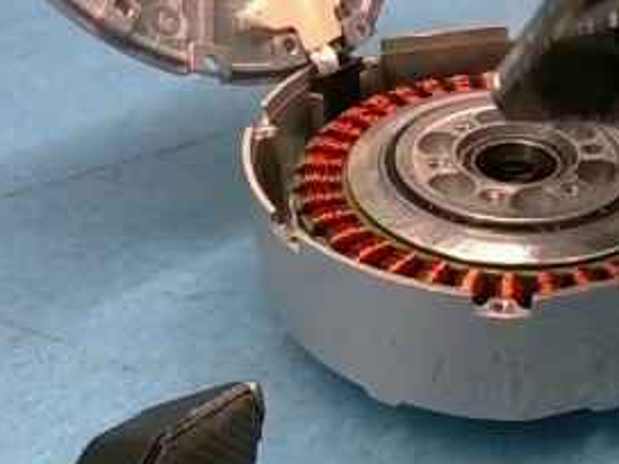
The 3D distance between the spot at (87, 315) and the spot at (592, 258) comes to 9.3 cm.
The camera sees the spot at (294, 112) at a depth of 17.4 cm.
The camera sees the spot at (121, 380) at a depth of 15.9 cm.
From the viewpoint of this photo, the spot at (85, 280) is 18.2 cm away.
